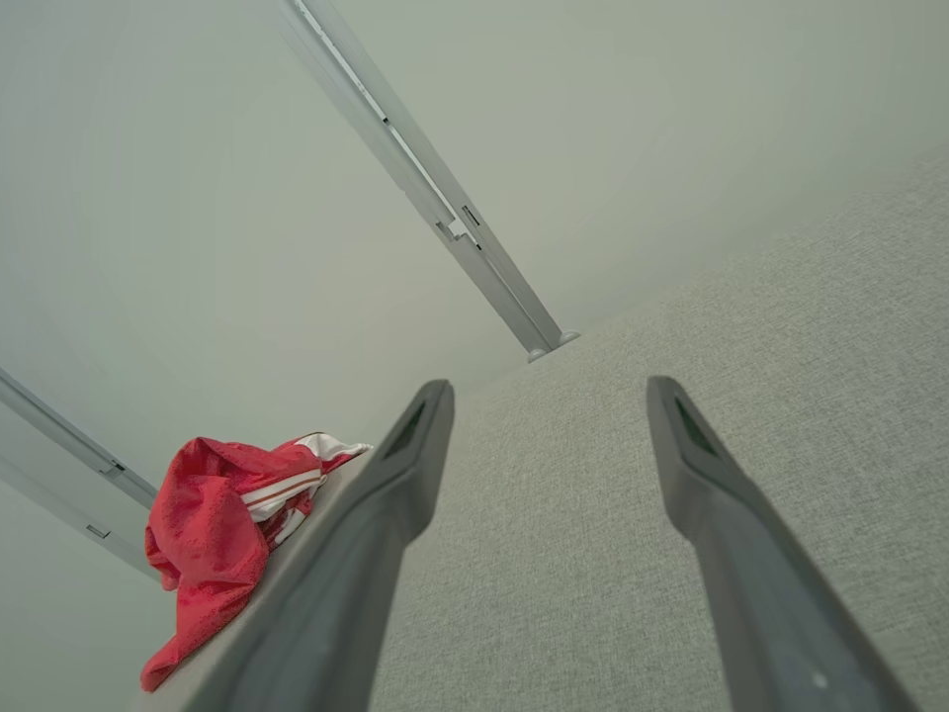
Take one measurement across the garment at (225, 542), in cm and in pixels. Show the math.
Real size ≈ 12.0 cm
Edges: (159, 491), (262, 572)
Apparent size = √((262 − 159)² + (572 − 491)²) = 131 px
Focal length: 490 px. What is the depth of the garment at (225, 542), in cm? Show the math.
Distance = focal length × real size ÷ apparent size = 490 × 12.0 ÷ 131 = 44.9 cm
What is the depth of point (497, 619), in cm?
26.5
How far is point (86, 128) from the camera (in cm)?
70.9
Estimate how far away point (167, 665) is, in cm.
43.6
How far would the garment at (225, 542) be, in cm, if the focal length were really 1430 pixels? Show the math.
Distance = focal length × real size ÷ apparent size = 1430 × 12.0 ÷ 131 = 131.0 cm
